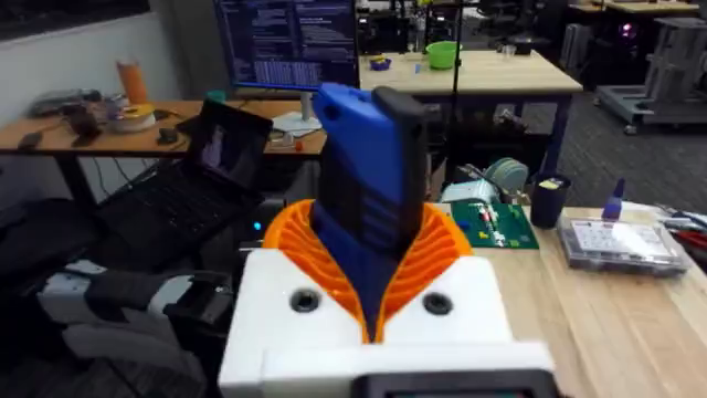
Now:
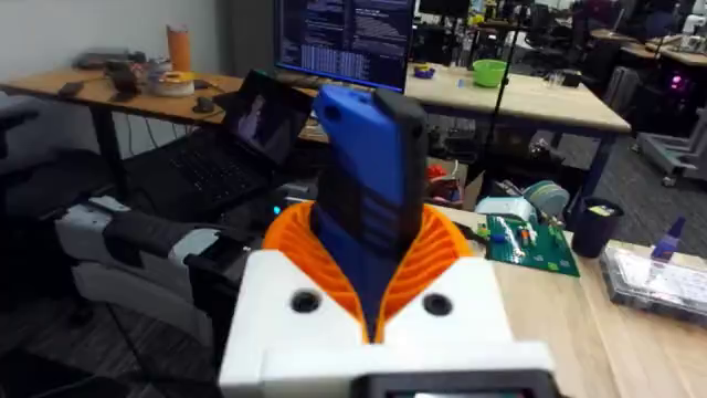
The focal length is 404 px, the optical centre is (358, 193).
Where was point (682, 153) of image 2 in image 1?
[639, 100]
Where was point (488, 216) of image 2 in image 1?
[453, 203]
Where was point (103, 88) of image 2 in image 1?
[63, 135]
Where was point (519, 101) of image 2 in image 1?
[476, 78]
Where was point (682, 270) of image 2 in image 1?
[629, 226]
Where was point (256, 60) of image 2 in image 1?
[214, 76]
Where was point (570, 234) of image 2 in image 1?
[528, 209]
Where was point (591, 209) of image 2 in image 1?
[541, 184]
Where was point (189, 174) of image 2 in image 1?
[162, 212]
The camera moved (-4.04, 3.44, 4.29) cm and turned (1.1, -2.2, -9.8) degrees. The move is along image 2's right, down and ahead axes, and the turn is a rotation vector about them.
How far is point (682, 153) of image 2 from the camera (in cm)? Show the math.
In image 1: (639, 100)
Lens distortion: small
Without the rotation = (639, 100) rotated by (-1.1, 2.2, 9.8) degrees = (673, 157)
Disparity in x = 673 - 682 = -9 px, too small to triangulate
Depth ≈ 366.8 cm
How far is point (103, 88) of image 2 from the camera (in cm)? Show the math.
In image 1: (63, 135)
Lens distortion: small
Without the rotation = (63, 135) rotated by (-1.1, 2.2, 9.8) degrees = (100, 98)
Disparity in y = 98 - 88 = 10 px
Pixels from centre = 98 - 193 = -95 px
Depth = (focal length * move down - pixels from centre * move ahead) / disparity = (404 * 3.44 - (-95) * 4.29) / 10 = (1389.76 - (-407.55)) / 10 = 1797.31 / 10 = 179.7 cm
